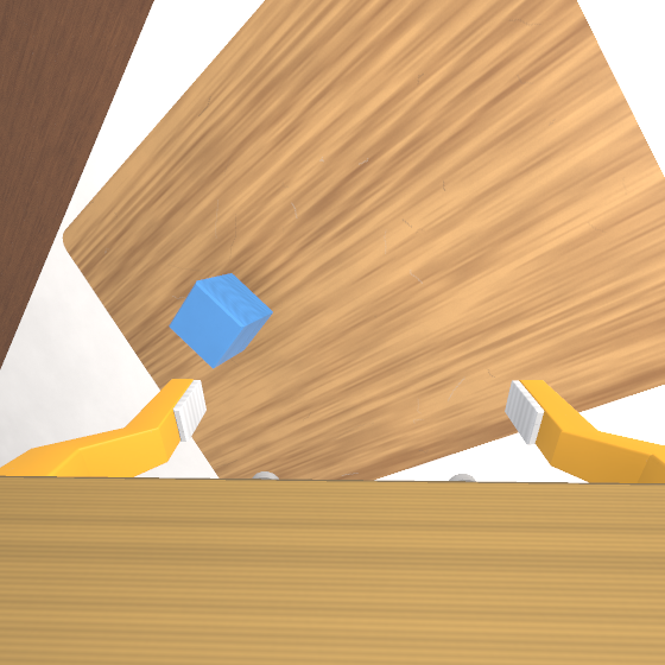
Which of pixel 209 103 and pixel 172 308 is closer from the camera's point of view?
pixel 209 103

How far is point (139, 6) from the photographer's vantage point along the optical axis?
101.3cm

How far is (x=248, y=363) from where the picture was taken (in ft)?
0.939

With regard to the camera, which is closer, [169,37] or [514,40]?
[514,40]

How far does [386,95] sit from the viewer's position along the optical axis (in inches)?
8.01

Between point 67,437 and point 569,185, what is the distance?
1.657 feet

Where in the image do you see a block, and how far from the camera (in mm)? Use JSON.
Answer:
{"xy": [220, 318], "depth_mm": 230}

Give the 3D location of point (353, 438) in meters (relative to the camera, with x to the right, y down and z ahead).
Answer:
(0.016, 0.083, 0.275)

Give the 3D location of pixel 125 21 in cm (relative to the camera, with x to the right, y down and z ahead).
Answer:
(-60.9, -91.3, 103.9)

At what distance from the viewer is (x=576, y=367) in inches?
8.37

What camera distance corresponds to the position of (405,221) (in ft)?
0.720

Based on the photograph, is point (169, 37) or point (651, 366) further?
point (169, 37)

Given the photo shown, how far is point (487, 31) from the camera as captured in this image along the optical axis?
18.2 cm

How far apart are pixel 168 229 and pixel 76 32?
1357mm

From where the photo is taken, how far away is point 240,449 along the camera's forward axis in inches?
12.41

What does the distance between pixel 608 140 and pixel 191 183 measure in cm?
25.5

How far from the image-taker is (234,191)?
249 mm

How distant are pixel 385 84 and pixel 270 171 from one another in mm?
87
